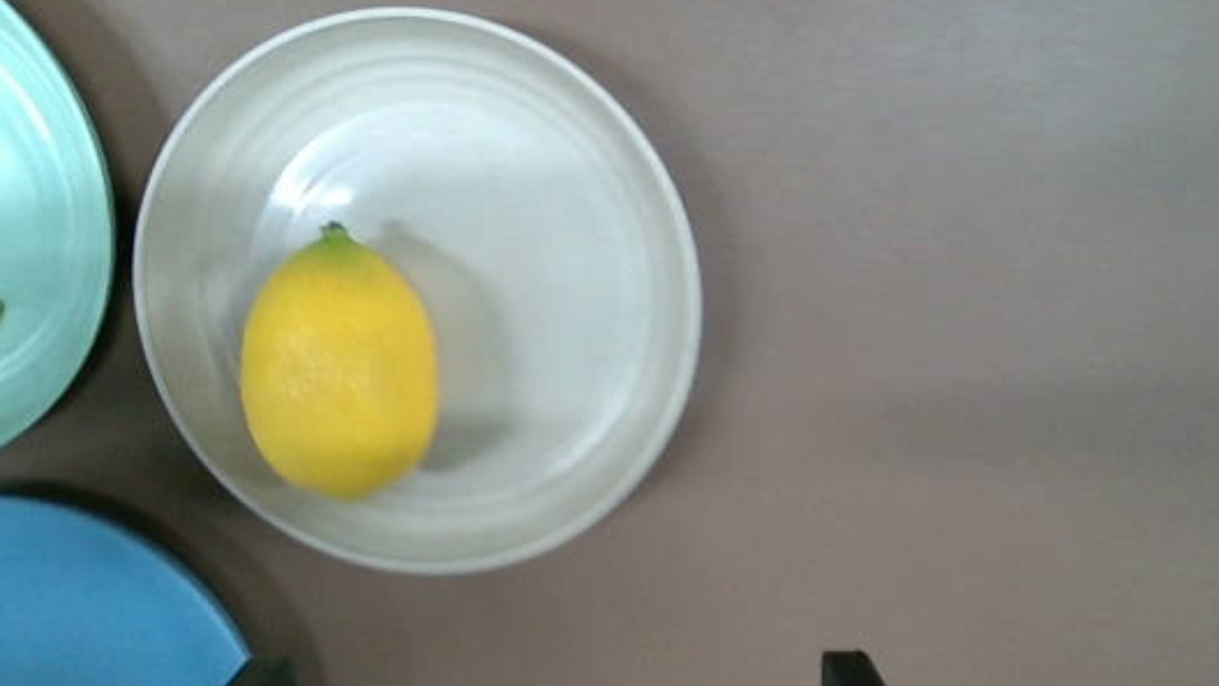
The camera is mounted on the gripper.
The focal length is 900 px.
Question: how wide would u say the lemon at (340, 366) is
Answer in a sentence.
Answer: Side to side, the width of the lemon at (340, 366) is about 0.074m.

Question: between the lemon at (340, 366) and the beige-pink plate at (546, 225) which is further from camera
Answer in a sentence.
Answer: In this photo, of the lemon at (340, 366) and the beige-pink plate at (546, 225), the more distant one is the beige-pink plate.

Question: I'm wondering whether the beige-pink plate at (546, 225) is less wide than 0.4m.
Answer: yes

